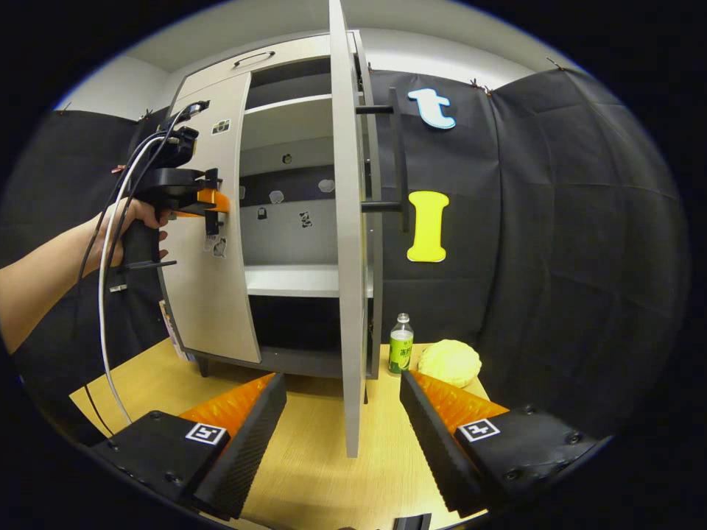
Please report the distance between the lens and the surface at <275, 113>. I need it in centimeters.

Approximately 42.0 centimeters.

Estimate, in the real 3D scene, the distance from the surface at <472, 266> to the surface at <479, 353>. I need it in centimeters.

The distance is about 51.6 centimeters.

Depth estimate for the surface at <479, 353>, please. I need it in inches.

The depth is 38.9 inches.

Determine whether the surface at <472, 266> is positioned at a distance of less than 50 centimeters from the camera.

nope

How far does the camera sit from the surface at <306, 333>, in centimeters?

The surface at <306, 333> sits about 67.5 centimeters away.

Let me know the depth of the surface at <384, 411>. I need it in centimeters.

Roughly 47.5 centimeters from the viewpoint.

